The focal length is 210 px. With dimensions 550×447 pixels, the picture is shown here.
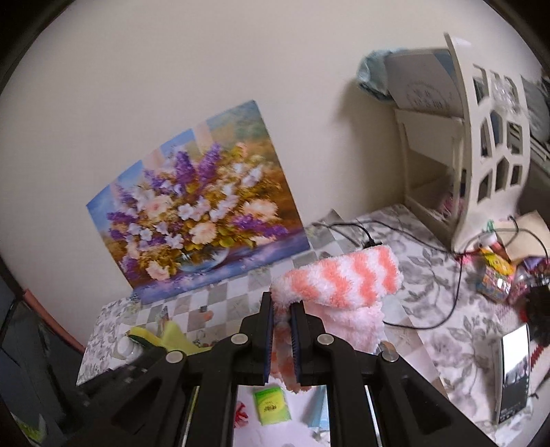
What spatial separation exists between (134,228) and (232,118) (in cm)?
39.6

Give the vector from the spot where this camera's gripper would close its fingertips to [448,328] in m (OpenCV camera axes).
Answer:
(0.302, 0.118, 0.134)

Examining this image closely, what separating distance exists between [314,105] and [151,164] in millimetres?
431

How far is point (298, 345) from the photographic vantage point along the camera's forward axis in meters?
0.08

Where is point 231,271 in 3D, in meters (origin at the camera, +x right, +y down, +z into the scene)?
(-0.130, 0.081, 0.566)

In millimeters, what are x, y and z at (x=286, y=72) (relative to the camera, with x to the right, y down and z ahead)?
(18, -403, 381)

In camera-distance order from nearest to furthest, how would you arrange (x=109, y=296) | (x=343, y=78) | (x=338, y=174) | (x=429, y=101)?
1. (x=429, y=101)
2. (x=343, y=78)
3. (x=338, y=174)
4. (x=109, y=296)

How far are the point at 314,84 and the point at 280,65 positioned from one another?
3.82 inches

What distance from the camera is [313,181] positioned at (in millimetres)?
547

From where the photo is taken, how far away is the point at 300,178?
54.0 cm

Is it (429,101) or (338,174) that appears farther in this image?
(338,174)

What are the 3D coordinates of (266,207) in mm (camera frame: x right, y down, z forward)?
(-30, -83, 500)

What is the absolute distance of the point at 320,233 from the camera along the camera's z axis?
0.58 metres

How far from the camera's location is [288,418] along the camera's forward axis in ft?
0.80

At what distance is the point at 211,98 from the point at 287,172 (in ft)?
0.89

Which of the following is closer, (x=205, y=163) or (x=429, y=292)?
(x=429, y=292)

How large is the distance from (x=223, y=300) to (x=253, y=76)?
1.832ft

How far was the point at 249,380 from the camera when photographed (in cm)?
6.5

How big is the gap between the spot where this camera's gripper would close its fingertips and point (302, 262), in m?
0.40

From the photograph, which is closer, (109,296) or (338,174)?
(338,174)

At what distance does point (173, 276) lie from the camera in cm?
56.5

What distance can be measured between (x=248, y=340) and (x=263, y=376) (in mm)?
16

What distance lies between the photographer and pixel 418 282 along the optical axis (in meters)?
0.36

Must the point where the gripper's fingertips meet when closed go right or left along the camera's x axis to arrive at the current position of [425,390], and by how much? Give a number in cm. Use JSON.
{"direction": "right", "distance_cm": 4.7}

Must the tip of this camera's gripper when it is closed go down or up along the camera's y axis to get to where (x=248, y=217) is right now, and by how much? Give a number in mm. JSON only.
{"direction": "up", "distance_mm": 97}

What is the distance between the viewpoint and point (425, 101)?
296 mm

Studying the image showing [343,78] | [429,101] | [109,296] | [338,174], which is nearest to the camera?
[429,101]
